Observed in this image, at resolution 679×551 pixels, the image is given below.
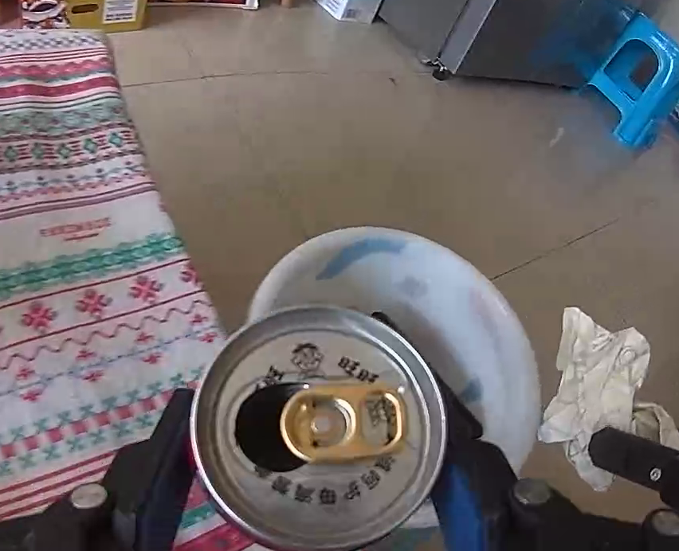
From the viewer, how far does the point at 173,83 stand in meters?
0.836

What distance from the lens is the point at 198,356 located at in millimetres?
221

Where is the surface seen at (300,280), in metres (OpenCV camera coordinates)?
(-0.024, 0.003, 0.297)

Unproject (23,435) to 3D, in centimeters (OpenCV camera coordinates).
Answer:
(-12.8, 6.6, 16.2)

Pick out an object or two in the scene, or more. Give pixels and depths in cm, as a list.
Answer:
- bin [479,350]: 34.0 cm
- tabletop [64,286]: 21.0 cm

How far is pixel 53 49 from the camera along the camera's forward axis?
309 mm

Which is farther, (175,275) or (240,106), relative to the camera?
(240,106)

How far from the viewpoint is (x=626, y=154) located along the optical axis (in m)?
1.524

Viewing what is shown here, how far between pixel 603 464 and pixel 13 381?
26.0 centimetres

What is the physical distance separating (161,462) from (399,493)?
0.146 feet

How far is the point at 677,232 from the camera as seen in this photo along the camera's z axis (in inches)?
52.59

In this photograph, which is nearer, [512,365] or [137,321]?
[137,321]

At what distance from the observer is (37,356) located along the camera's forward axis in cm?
18.4

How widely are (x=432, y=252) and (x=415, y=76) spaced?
1.003m

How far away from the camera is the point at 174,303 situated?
9.13 inches

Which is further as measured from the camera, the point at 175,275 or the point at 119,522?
the point at 175,275

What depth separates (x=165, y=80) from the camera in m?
0.829

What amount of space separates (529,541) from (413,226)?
0.777m
